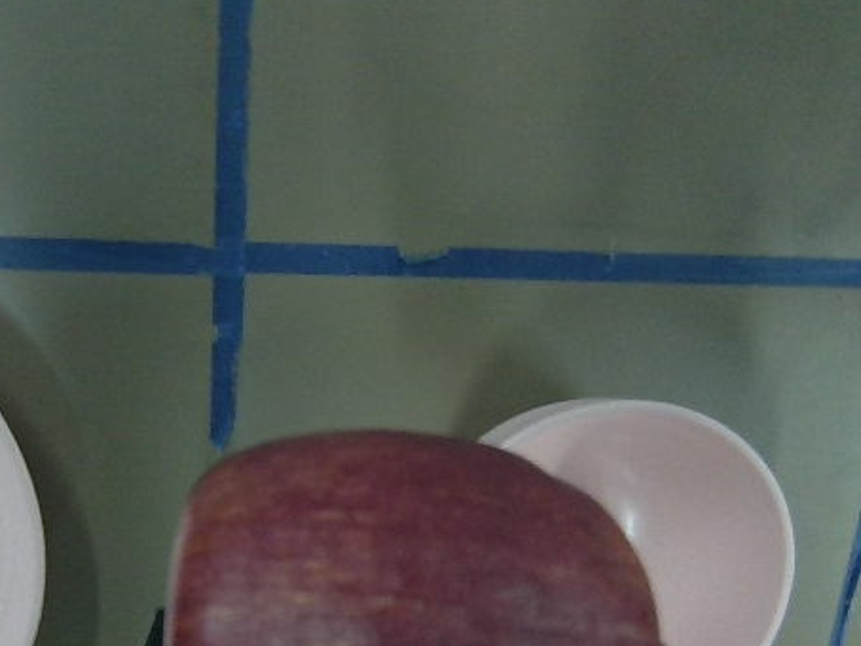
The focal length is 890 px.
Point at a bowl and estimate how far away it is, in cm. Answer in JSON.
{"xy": [691, 495], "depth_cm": 30.3}
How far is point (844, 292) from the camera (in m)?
0.314
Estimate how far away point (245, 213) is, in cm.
28.1
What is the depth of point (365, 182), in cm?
28.3
